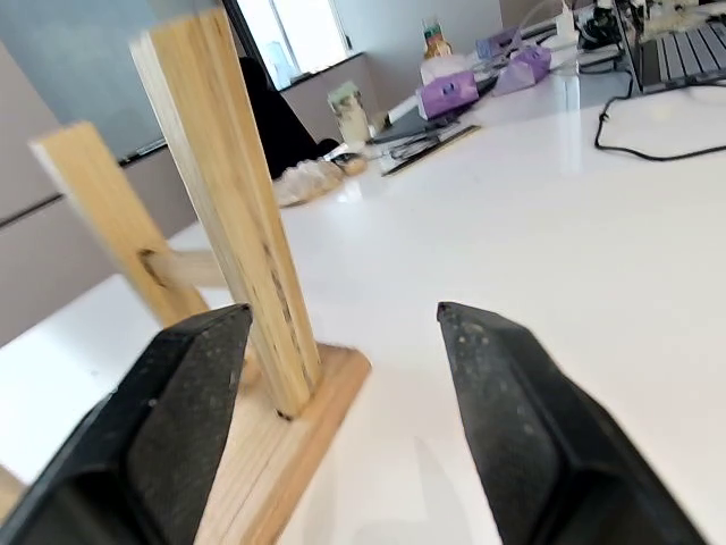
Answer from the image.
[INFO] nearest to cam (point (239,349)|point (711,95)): point (239,349)
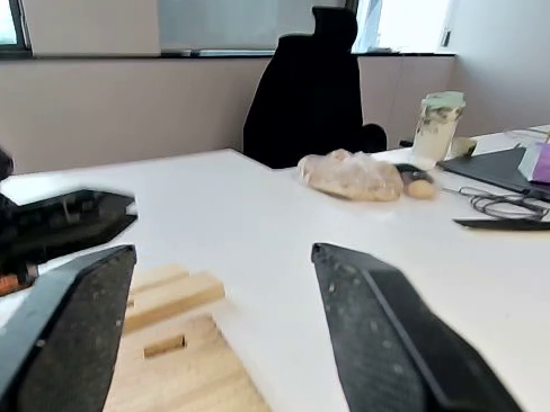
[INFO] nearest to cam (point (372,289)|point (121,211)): point (372,289)
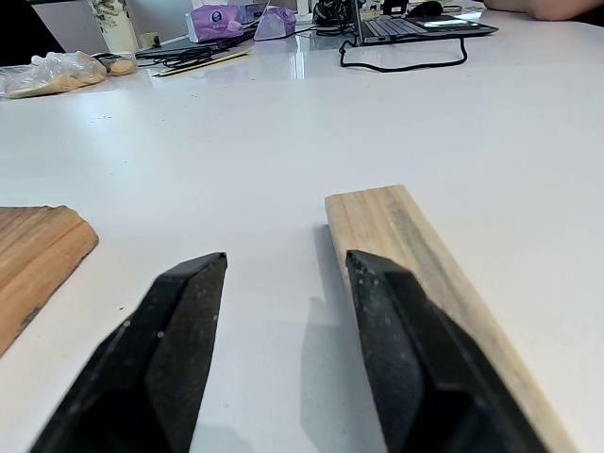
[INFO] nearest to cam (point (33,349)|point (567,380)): point (567,380)
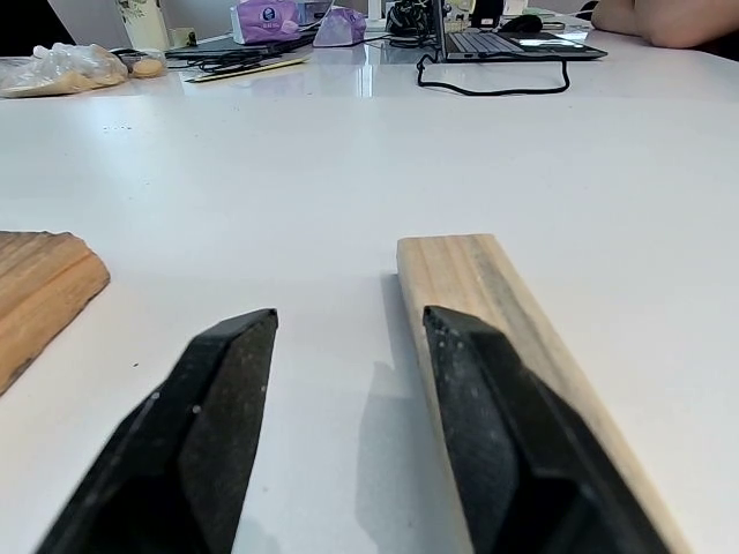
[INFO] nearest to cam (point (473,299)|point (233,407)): point (233,407)
